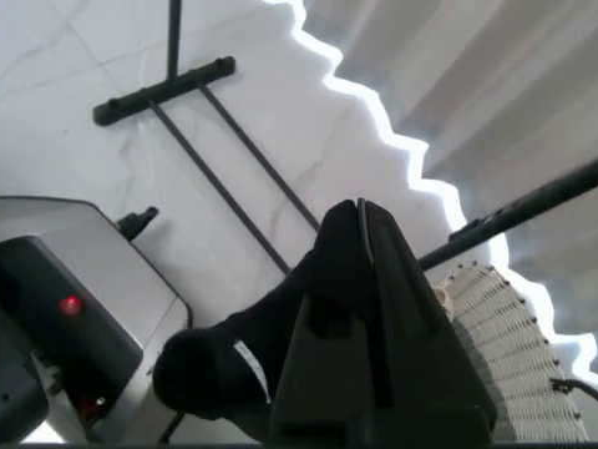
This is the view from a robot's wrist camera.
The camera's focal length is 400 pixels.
### For this image, determine the depth of point [55, 215]. I need it in inches. A rough figure will do. Digits only.
25

### Compared to point [161, 87], how much farther from the lens is point [353, 139]? I need it in inches. A rough figure will do. Digits only.
7

### Find the distance between point [588, 65] and the camera. I need it in inches. A rough figure will do. Digits only.
31

### How do point [213, 97] and point [11, 377] compare, which is closer to the camera?
point [11, 377]

### So is point [273, 61] further from the camera than 26 in, would you say? Write 1 for yes and 0 for no.
1

### What distance separates point [213, 97] from point [273, 61]? I need it in inches. A rough figure will do. Digits only.
9

### Estimate the real-world distance between point [161, 87] and point [588, 65]. I need it in inches. A rough figure will do. Digits only.
38

